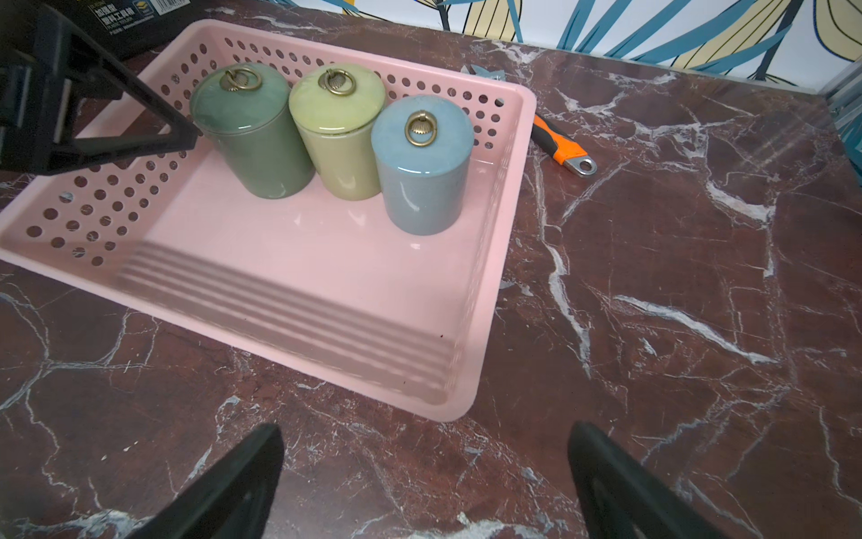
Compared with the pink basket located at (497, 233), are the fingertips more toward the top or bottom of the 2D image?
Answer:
bottom
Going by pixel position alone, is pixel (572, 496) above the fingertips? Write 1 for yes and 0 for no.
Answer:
0
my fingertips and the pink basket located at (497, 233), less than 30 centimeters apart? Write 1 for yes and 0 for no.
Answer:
1
